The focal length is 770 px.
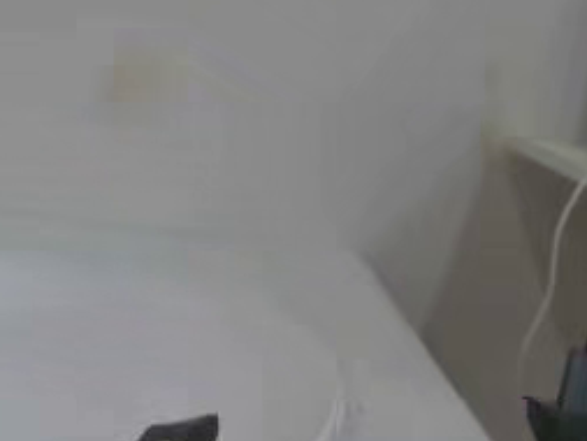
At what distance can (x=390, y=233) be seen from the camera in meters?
0.830

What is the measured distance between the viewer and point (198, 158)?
0.781 m

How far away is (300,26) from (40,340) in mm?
413

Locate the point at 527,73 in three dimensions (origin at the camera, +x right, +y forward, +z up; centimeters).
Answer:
(25.3, 81.2, 15.8)

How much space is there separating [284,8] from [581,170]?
325 millimetres

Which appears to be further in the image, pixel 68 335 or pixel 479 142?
pixel 479 142

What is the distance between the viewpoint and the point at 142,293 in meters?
0.578

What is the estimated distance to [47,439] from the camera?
39.9cm

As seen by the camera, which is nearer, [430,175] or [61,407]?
[61,407]

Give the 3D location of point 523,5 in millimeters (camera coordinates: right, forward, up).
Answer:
(242, 795, 225)

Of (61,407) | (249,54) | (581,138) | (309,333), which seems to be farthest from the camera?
(581,138)

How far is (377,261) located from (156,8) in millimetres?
343

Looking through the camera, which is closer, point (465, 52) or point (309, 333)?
point (309, 333)

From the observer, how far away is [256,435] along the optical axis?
1.358 ft

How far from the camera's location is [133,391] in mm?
460

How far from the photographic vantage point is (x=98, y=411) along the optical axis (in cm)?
43.2

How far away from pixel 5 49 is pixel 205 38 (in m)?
0.184

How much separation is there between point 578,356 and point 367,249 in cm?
31.2

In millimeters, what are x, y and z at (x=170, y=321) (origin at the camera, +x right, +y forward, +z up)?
(-87, 554, -73)

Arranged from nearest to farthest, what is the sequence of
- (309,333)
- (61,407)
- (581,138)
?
(61,407) → (309,333) → (581,138)

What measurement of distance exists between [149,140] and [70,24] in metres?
0.128

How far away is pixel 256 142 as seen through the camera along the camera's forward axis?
30.97 inches

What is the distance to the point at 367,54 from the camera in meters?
0.782
